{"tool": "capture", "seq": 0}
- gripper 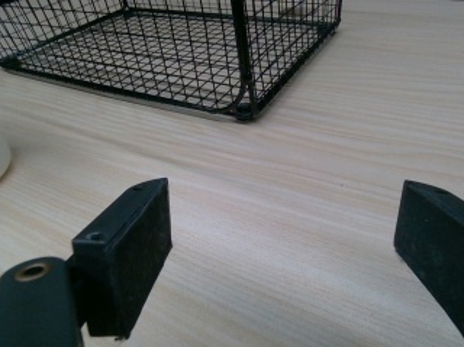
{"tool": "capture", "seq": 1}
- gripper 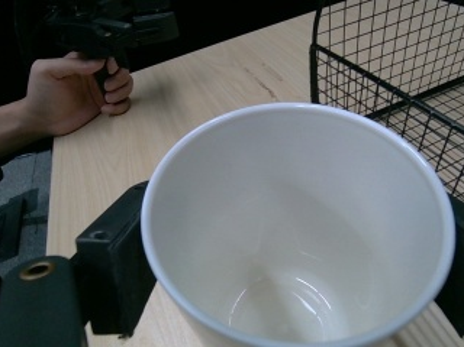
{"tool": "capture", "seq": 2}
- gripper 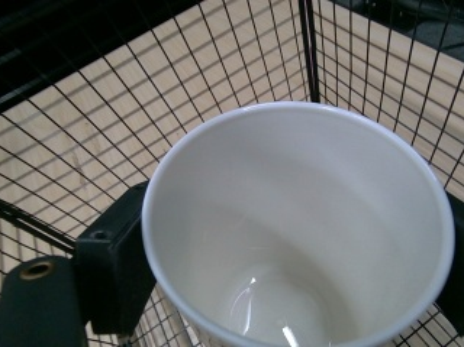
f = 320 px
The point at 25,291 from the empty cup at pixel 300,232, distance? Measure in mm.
My estimate is 80 millimeters.
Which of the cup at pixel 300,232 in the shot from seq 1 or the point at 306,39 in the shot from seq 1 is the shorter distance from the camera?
The cup at pixel 300,232 in the shot from seq 1 is nearer the lens.
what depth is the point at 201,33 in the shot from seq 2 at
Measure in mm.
I'd estimate 405 millimeters.
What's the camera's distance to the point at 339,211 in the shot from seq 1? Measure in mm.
It's roughly 97 millimeters from the lens.
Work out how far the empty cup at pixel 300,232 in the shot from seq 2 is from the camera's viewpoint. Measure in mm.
Roughly 109 millimeters.
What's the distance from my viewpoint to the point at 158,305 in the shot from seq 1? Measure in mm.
It's roughly 222 millimeters from the lens.
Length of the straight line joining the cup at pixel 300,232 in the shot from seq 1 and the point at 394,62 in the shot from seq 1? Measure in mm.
Estimated: 353 millimeters.
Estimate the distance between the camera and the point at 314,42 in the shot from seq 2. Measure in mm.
Its depth is about 193 millimeters.
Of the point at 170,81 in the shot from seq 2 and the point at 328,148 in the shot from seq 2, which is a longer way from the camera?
The point at 170,81 in the shot from seq 2 is the more distant one.
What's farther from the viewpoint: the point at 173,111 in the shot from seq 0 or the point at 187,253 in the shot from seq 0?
The more distant is the point at 173,111 in the shot from seq 0.
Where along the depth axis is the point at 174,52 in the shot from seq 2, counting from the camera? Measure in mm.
Roughly 397 millimeters from the viewpoint.
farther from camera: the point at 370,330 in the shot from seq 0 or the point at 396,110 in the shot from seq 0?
It would be the point at 396,110 in the shot from seq 0.
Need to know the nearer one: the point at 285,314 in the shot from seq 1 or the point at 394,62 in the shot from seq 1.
Going with the point at 285,314 in the shot from seq 1.
